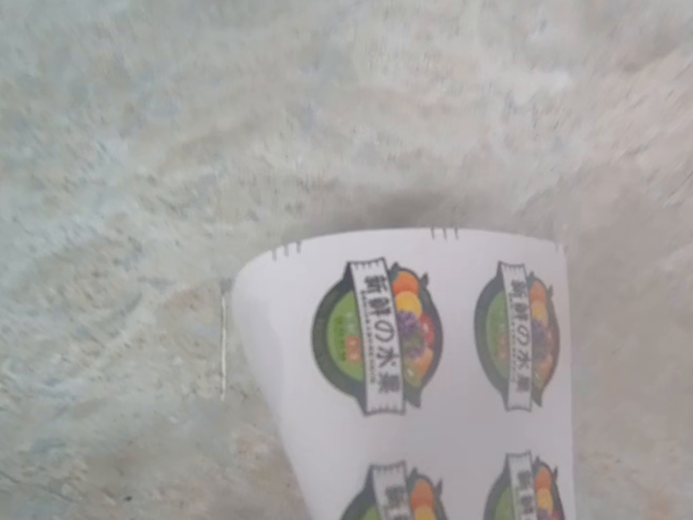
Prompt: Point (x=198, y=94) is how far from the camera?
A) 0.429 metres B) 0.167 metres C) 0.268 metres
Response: B) 0.167 metres

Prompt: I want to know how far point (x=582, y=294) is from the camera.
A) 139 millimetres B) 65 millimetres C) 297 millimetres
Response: A) 139 millimetres

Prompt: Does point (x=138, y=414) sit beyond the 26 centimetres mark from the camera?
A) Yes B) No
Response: B) No

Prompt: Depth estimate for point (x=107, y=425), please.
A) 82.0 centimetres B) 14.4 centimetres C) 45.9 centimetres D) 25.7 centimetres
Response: B) 14.4 centimetres

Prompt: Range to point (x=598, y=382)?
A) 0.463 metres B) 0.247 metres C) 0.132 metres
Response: C) 0.132 metres

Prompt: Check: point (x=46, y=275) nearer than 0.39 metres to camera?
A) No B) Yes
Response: B) Yes

